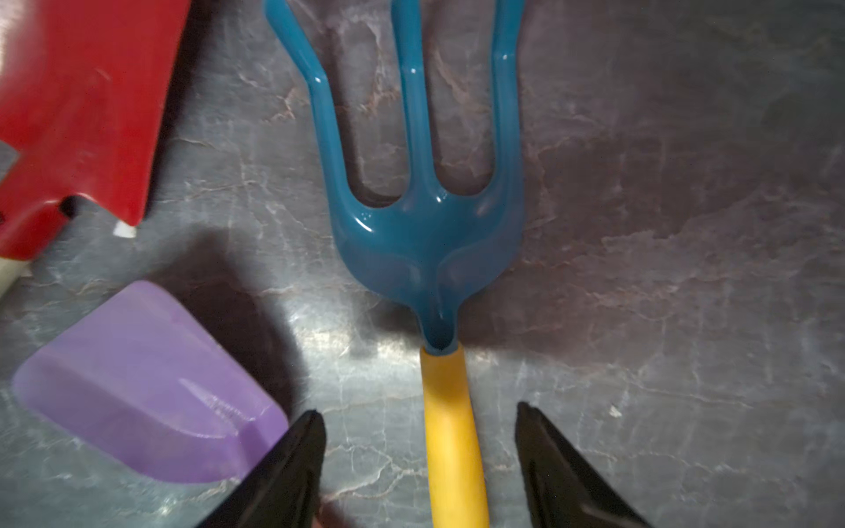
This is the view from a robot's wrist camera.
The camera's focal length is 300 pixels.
vertical gripper-frame offset to the fork at pixel x=430, y=229?
[a] down 48 mm
[b] up 48 mm
Answer: [b]
Is the gripper going to be short of the fork at pixel x=430, y=229 even after moving 60 mm in the direction it points?
[a] Yes
[b] No
Answer: [b]
how far is the fork at pixel x=430, y=229 off the gripper centerline, left or right?
Answer: right 4 mm
